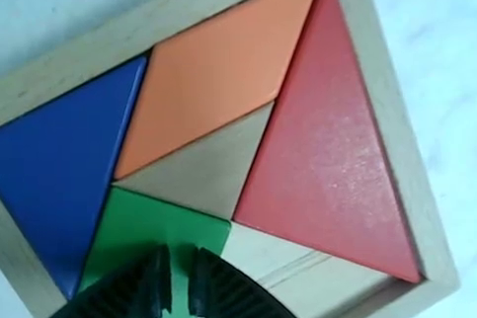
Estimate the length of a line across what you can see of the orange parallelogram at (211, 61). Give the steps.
Physical size ≈ 2.6 cm
Endpoints: (193, 26), (240, 117)
Apparent size = √((240 - 193)² + (117 - 26)²) = 102 px
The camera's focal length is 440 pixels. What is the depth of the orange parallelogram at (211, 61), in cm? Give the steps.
Depth = focal length × physical size / apparent size = 440 × 2.6 / 102 = 11.2 cm
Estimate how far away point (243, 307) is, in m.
0.102
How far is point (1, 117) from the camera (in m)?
0.108
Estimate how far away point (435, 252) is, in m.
0.145
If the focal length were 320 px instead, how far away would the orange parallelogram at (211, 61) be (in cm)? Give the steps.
Depth = focal length × physical size / apparent size = 320 × 2.6 / 102 = 8.2 cm
